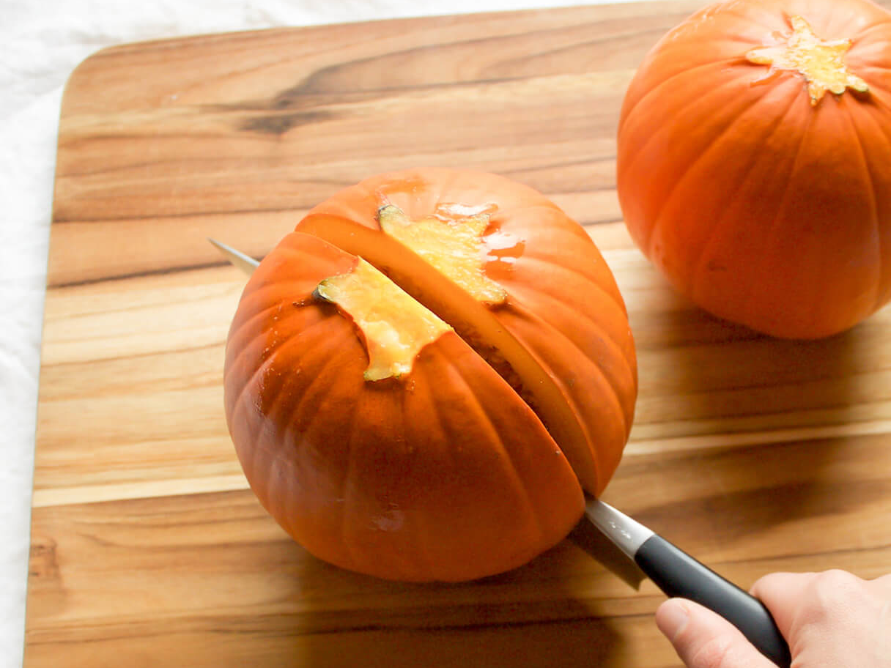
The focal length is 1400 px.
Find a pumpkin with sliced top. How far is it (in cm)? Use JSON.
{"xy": [429, 377], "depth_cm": 49.2}
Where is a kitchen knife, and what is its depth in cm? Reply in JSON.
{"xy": [653, 556], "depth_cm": 55.5}
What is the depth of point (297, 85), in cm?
67.0
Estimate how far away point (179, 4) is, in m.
0.755
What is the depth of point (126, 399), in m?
0.619
